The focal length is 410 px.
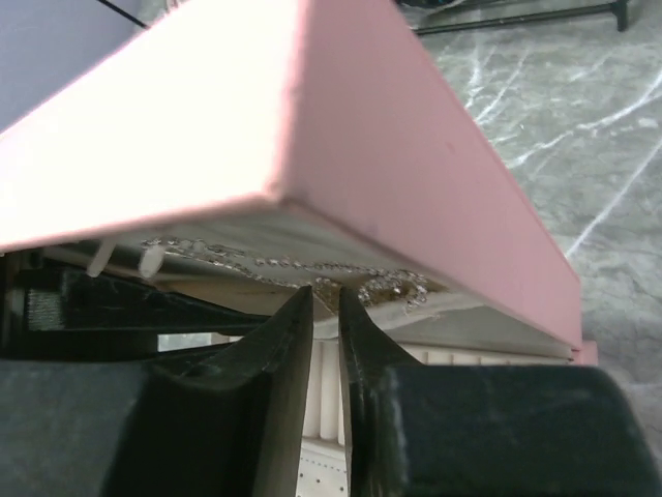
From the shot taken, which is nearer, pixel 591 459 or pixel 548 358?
pixel 591 459

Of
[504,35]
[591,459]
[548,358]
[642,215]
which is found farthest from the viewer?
[504,35]

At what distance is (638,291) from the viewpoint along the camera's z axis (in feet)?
0.703

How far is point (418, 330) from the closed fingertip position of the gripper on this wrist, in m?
0.074

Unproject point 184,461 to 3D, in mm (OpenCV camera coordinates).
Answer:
(-16, 22, 42)

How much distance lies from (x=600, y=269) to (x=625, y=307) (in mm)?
23

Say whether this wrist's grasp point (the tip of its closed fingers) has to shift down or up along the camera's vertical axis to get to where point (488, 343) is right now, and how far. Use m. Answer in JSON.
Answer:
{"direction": "down", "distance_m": 0.026}

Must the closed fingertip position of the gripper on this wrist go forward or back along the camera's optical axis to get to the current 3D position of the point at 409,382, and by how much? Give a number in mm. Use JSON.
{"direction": "back", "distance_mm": 116}

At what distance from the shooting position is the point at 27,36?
1.907ft

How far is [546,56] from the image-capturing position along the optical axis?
0.852 feet

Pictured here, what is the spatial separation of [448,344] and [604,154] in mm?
146

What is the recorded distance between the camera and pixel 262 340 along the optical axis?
9.3 cm

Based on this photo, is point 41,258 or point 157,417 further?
point 41,258

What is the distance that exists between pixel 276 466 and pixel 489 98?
27.3 centimetres

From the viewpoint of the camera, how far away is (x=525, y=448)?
0.030 metres

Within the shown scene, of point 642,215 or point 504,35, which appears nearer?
point 642,215

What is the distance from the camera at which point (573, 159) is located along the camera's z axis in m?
0.242

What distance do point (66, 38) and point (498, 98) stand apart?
660 mm

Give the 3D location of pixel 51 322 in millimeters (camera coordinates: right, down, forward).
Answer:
(-97, 26, 136)

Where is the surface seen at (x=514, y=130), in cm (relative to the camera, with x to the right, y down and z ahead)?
(11.5, -7.5, 26.5)

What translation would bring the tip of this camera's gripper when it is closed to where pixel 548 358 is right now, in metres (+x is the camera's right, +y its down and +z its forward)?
(0.094, 0.029, 0.022)

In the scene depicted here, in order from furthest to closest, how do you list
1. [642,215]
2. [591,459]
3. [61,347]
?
[642,215]
[61,347]
[591,459]

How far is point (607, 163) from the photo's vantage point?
231 millimetres

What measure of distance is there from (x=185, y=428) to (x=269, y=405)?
0.028m

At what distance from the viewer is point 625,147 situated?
22.7 cm

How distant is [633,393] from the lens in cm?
20.9

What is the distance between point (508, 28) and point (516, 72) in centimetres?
3.5
